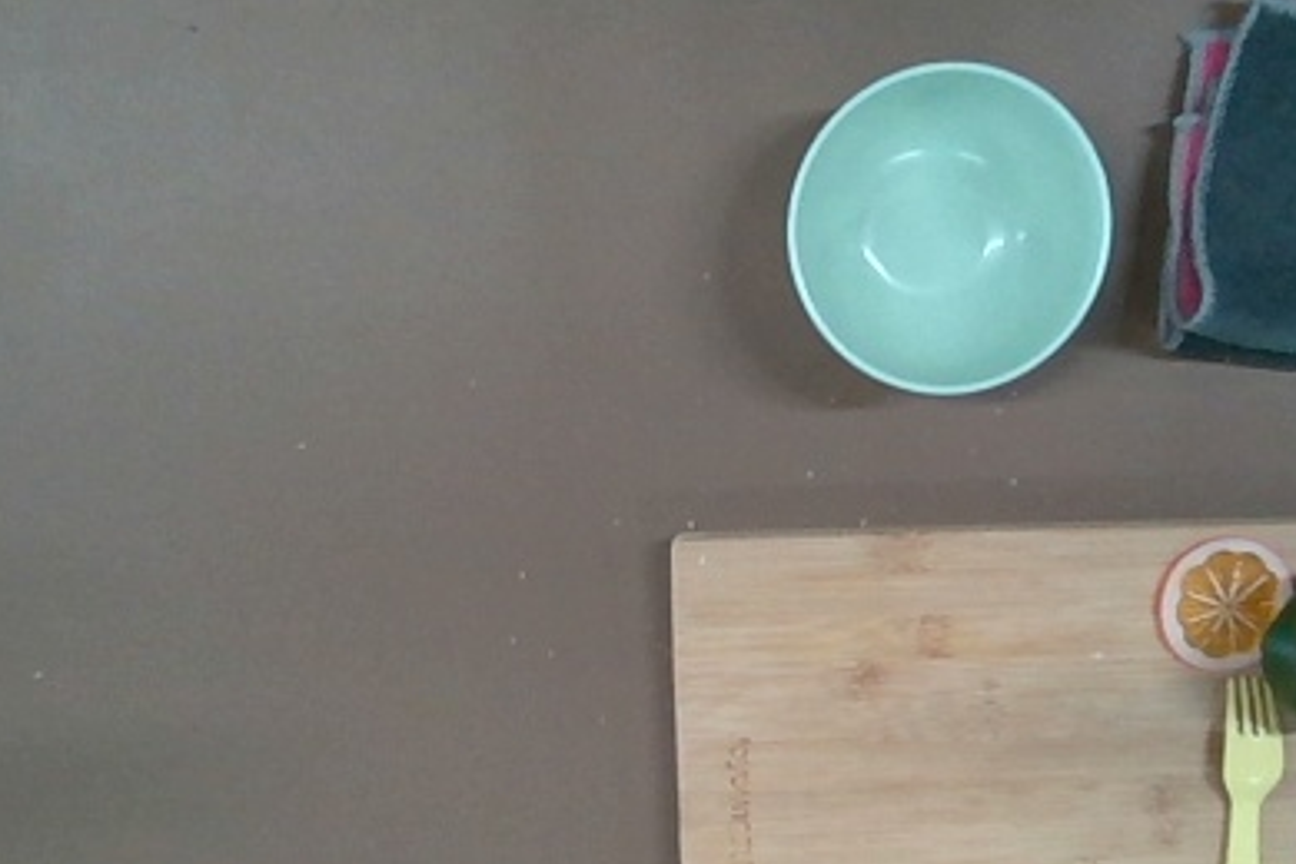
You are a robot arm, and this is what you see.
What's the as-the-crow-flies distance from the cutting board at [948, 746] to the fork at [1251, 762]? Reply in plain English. Straight-line distance, the cutting board at [948, 746] to the fork at [1251, 762]: 13.1cm.
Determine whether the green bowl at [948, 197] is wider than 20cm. No.
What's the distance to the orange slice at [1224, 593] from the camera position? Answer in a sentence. The orange slice at [1224, 593] has a depth from the camera of 54.1cm.
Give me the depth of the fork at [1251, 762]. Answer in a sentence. Along the camera's viewing axis, the fork at [1251, 762] is 55.4cm out.
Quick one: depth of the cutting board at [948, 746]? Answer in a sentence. The estimated depth of the cutting board at [948, 746] from the camera is 55.8cm.
